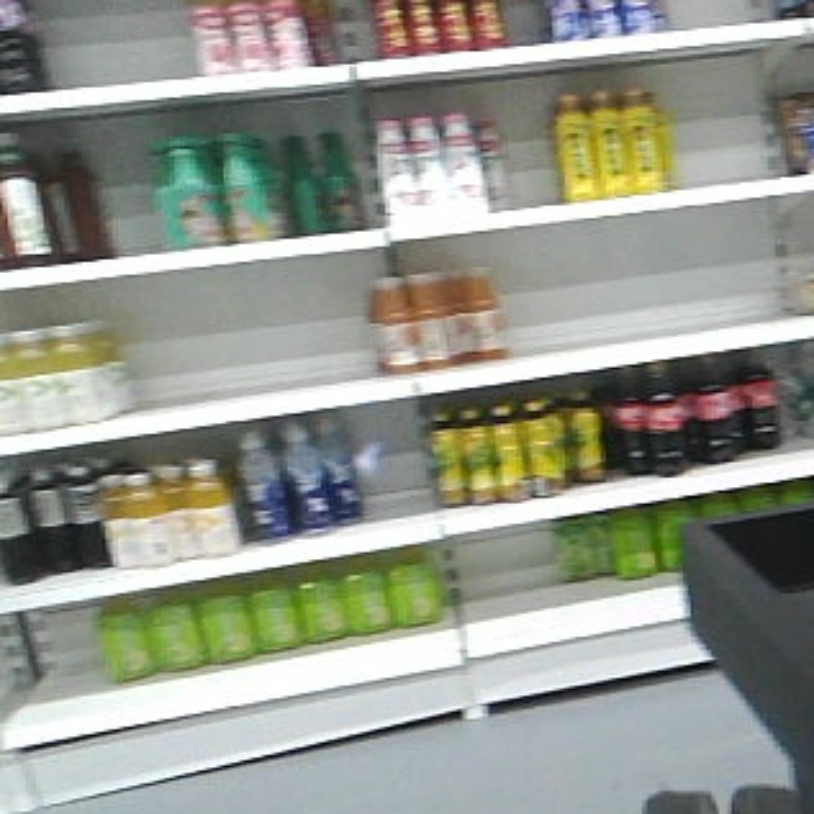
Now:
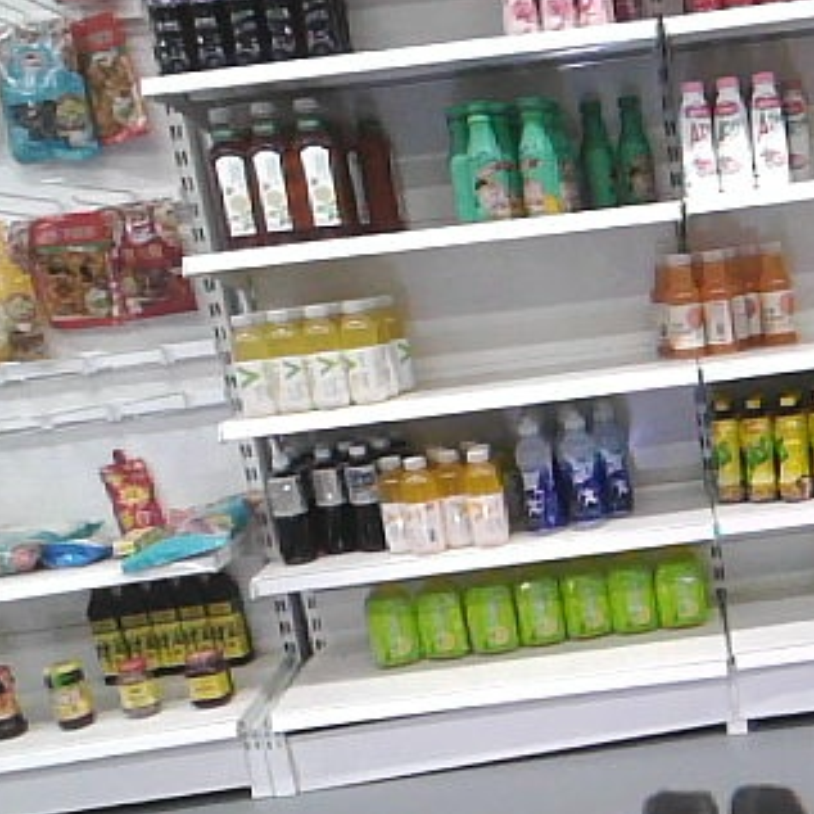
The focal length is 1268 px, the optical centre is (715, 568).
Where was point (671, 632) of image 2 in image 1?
[407, 630]
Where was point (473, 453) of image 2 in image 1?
[197, 468]
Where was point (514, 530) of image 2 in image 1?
[246, 540]
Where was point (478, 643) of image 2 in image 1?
[215, 652]
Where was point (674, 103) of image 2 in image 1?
[373, 140]
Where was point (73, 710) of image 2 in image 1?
out of view
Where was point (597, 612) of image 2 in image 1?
[333, 615]
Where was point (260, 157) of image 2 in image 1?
out of view
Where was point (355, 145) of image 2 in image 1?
[59, 176]
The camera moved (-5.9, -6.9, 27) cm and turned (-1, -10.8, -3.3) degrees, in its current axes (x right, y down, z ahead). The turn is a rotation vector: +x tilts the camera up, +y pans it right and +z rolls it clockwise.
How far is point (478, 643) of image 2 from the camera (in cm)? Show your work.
Match in image 1: (215, 652)
Lens distortion: small
With the camera's turn undone = (215, 652) rotated by (1, 10.8, 3.3) degrees = (472, 605)
Parallax in y = 605 - 643 = -38 px
Pixels from centre = 605 - 568 = 37 px
Depth = (focal length × move down - pixels from centre × move ahead) / parallax = (1268 × (-6.9) - 37 × 27) / (-38) = (-8749.2 - 999) / (-38) = -9748.2 / (-38) = 256.5 cm
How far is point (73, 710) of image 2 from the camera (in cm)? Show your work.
Match in image 1: out of view, so can't triangulate
Estimated depth ≈ 245.1 cm
